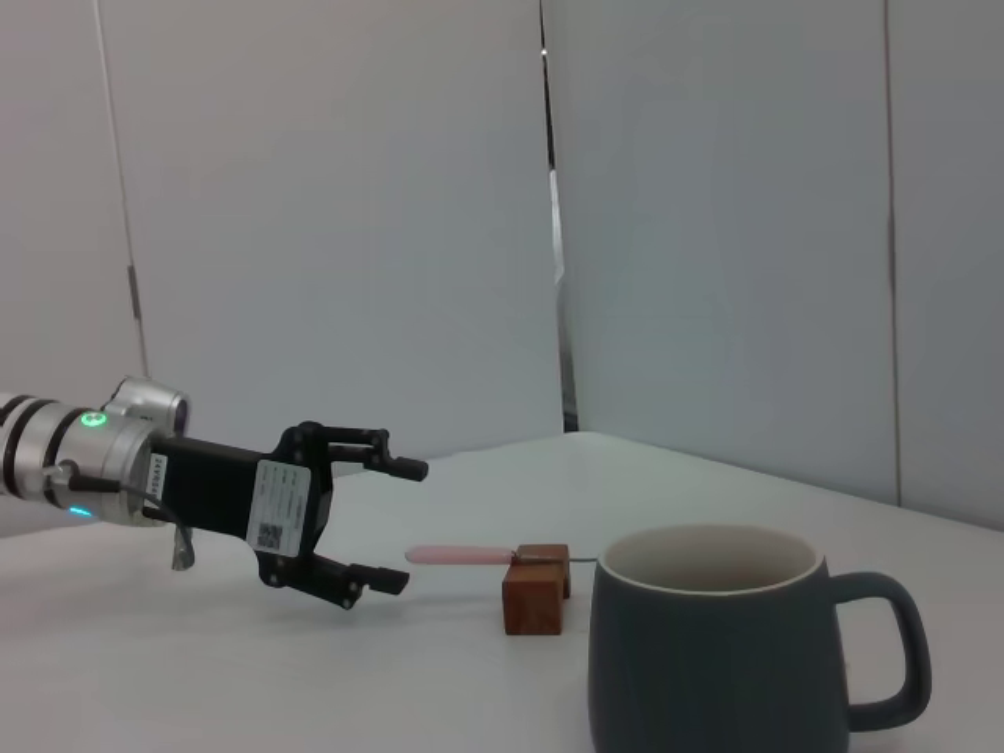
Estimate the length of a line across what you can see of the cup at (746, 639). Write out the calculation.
Actual size: about 12.4 cm
Edges: (590, 639), (924, 639)
Size in pixels = 924 - 590 = 334 px
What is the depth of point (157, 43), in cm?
82.6
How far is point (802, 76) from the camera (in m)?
0.720
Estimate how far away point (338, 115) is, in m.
0.898
